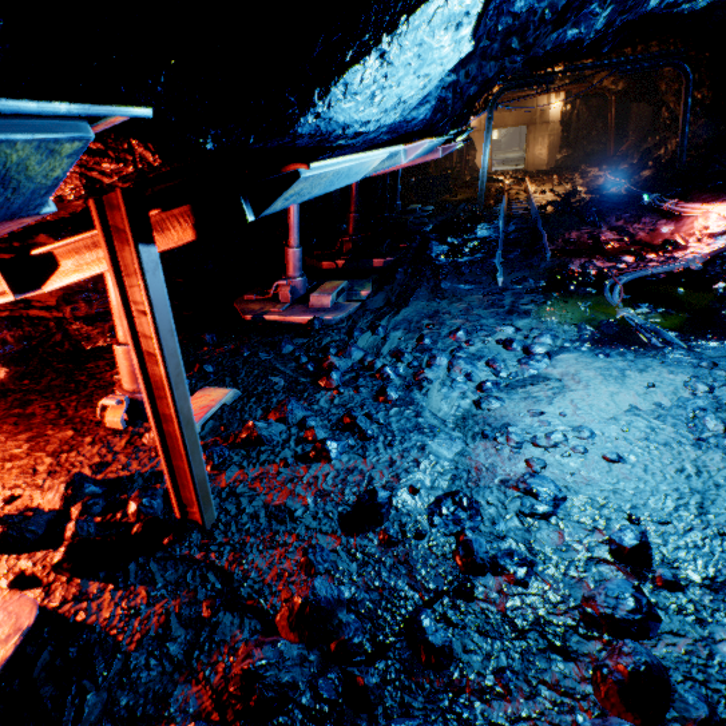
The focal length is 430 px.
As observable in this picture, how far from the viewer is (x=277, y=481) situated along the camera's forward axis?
306cm

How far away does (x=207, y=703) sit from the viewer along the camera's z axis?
6.36ft

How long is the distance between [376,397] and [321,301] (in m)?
2.62

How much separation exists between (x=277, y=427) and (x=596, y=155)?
2459 centimetres

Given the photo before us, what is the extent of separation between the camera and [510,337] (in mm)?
5102

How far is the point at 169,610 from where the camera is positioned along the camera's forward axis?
2.26 m

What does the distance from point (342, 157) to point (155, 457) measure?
265cm

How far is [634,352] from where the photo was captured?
15.3ft

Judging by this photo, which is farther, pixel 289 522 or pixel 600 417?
pixel 600 417

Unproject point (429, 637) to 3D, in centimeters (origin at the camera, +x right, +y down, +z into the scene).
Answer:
(31, 129, 210)

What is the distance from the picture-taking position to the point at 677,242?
741 cm

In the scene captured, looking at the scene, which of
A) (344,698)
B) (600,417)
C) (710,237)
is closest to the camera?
(344,698)

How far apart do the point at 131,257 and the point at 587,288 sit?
6.45 m

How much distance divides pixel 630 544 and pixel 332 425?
2.16 metres

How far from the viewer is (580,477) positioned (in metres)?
3.01

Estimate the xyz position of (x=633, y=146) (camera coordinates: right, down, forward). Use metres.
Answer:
(11.31, -9.13, 17.94)

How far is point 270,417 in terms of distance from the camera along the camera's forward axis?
372cm

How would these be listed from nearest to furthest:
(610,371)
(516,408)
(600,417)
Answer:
(600,417)
(516,408)
(610,371)

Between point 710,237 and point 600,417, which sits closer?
point 600,417

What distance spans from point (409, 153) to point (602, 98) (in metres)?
21.2

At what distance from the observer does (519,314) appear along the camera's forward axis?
5806mm

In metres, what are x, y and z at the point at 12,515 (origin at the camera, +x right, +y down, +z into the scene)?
(-2.22, 0.96, 2.68)

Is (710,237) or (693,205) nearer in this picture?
(710,237)
